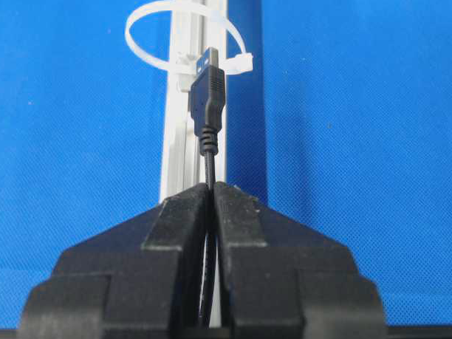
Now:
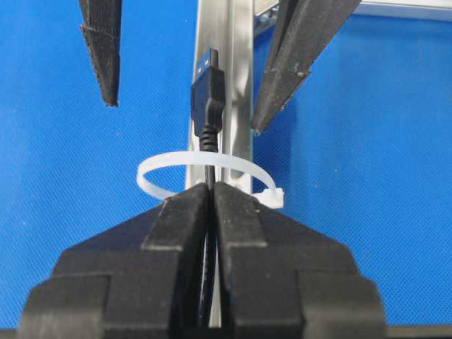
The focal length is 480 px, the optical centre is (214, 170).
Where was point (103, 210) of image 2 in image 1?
[103, 94]
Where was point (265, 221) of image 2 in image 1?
on the gripper
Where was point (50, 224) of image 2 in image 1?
[57, 107]
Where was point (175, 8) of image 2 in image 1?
out of view
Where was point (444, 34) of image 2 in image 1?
out of view
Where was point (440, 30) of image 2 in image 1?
out of view
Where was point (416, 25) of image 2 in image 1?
out of view
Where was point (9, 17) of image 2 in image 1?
out of view
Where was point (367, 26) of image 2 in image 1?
out of view
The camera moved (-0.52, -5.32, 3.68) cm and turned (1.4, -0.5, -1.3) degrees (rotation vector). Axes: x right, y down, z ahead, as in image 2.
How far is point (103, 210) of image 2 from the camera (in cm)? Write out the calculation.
Match in image 1: (103, 94)
Lens distortion: small
With the camera's turn undone = (103, 94) rotated by (-1.4, 0.5, 1.3) degrees = (109, 104)
Shift in y = 104 − 210 = -106 px
Pixels from centre = 104 − 170 = -66 px
Depth = (focal length × move down − pixels from centre × move ahead) / shift = (480 × (-5.32) − (-66) × 3.68) / (-106) = (-2553.6 − (-242.88)) / (-106) = -2310.72 / (-106) = 21.8 cm
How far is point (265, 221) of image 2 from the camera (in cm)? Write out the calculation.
Match in image 1: it moves with the camera, so can't triangulate
Estimated depth ≈ 10.5 cm
